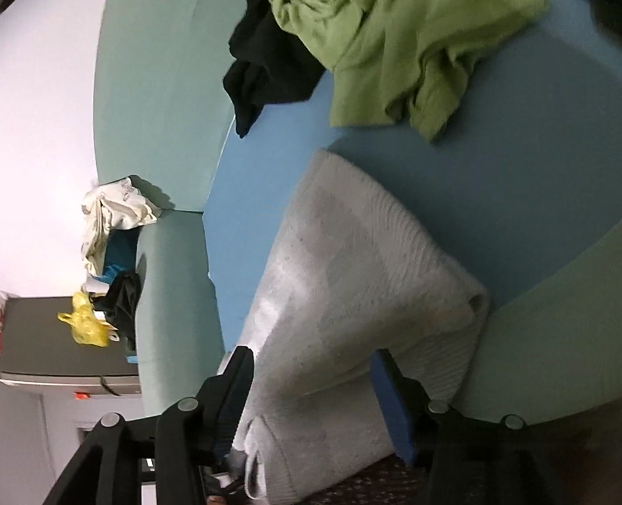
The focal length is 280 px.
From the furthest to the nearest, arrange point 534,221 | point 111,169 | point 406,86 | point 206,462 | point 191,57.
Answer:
1. point 111,169
2. point 191,57
3. point 406,86
4. point 534,221
5. point 206,462

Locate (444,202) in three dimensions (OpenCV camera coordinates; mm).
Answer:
(83, -33, 156)

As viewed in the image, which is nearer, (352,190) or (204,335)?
(352,190)

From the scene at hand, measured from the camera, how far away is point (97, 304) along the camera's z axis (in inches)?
23.17

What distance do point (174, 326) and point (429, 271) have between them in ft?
1.987

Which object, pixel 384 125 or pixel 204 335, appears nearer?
pixel 384 125

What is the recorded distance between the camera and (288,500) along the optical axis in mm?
137

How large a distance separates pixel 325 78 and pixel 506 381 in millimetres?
309

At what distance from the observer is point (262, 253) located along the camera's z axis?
0.372 m

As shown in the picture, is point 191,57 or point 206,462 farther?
point 191,57

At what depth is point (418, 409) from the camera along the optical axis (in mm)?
71

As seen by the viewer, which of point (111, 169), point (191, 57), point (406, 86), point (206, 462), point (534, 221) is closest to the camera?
point (206, 462)

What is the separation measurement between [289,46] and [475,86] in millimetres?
217

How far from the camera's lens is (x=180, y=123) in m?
0.513

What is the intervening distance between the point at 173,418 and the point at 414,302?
123 millimetres

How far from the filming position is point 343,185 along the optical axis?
7.85 inches

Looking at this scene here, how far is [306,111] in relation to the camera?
0.286 m

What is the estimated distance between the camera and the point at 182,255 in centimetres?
66.0

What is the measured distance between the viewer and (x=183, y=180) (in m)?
0.644

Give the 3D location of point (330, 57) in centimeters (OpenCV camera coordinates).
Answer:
(1.9, -18.6, 21.3)

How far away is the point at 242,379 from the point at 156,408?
57.3cm

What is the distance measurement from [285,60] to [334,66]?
0.077 metres

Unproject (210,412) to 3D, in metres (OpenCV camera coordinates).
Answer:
(-0.031, 0.048, 0.069)
